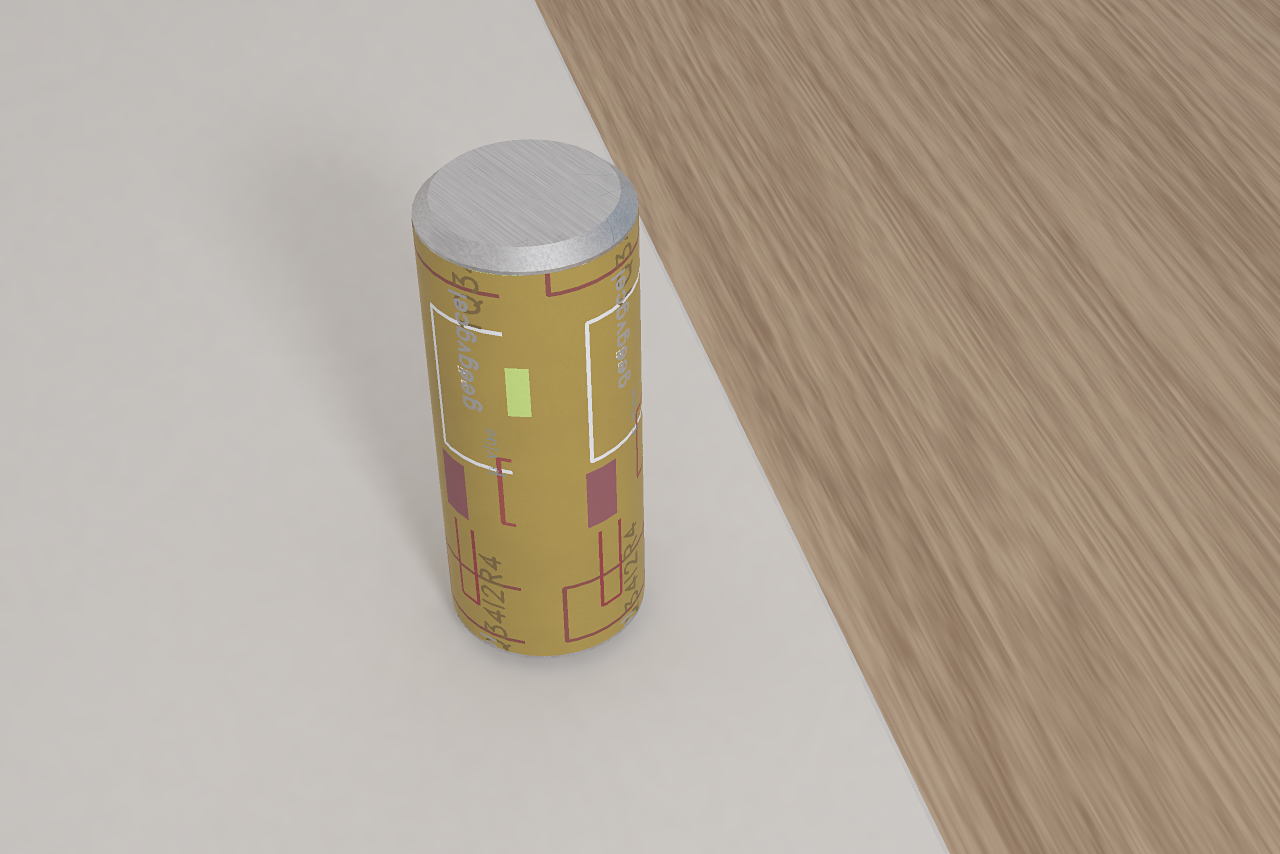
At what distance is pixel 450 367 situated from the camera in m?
0.46

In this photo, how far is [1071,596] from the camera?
1419 millimetres

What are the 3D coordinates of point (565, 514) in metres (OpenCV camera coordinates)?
(-0.019, 0.022, 0.485)

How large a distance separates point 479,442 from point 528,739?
0.08 metres

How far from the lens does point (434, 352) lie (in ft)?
1.53

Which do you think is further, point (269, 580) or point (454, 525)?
point (269, 580)

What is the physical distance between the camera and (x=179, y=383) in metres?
0.61

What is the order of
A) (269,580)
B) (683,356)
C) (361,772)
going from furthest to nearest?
(683,356)
(269,580)
(361,772)

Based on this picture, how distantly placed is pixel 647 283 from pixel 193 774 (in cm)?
23.8

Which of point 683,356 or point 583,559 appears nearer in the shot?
point 583,559

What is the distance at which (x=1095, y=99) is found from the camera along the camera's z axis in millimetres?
1943

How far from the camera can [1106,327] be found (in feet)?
5.45

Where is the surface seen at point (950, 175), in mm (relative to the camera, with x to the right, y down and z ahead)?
(293, -237, 1842)

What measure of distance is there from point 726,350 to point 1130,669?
1.488 ft

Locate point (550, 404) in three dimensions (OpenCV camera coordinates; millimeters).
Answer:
(-21, -5, 462)

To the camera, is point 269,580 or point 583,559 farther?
point 269,580

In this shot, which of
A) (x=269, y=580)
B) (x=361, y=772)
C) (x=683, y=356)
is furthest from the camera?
(x=683, y=356)

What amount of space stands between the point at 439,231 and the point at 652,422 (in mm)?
167

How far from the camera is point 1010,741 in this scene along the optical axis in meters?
1.32

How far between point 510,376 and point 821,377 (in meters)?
1.17

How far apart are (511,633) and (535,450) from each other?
0.215 feet

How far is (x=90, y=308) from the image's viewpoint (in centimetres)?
64.5

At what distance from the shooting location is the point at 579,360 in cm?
45.6
